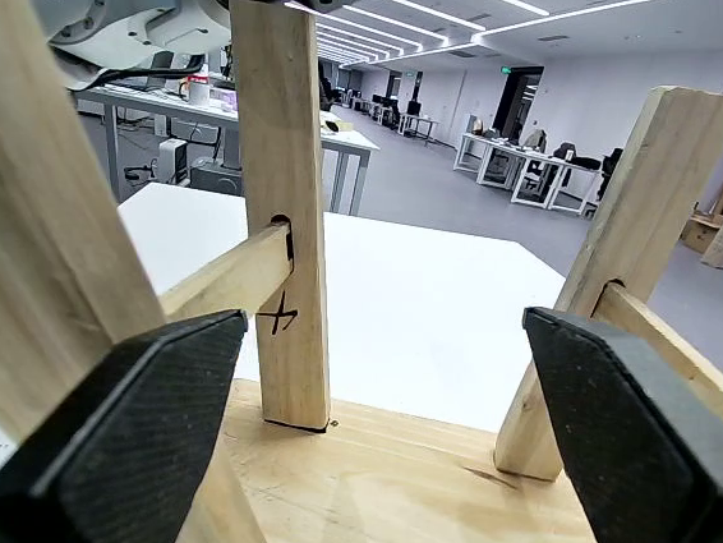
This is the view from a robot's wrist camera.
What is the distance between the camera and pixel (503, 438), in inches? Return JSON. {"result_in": 9.2}
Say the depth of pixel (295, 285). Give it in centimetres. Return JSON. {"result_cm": 20.5}
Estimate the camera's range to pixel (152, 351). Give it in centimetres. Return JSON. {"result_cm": 6.3}
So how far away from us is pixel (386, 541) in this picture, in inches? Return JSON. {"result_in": 7.2}
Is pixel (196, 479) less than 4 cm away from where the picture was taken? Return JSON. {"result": false}
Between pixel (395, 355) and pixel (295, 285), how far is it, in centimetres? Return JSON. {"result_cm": 18.0}
